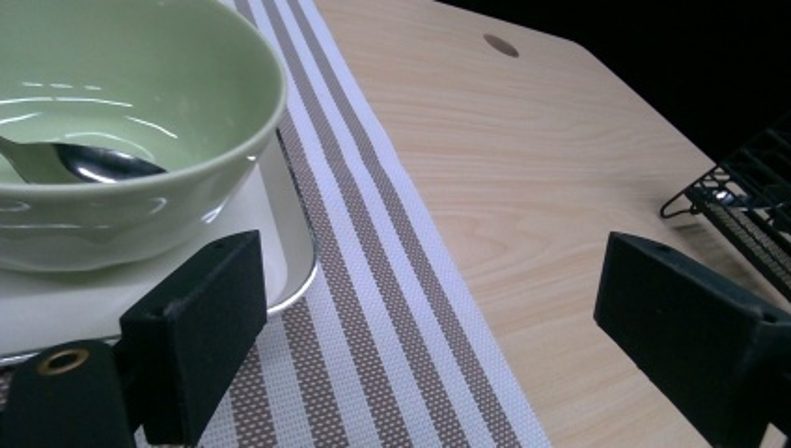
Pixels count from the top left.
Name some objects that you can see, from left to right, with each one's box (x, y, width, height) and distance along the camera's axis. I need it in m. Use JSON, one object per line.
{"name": "metal spoon", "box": [0, 138, 166, 47], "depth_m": 0.119}
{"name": "green bowl", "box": [0, 0, 287, 271], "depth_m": 0.167}
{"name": "white tray", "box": [0, 138, 317, 230], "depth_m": 0.124}
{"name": "striped placemat", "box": [200, 0, 348, 446], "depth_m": 0.168}

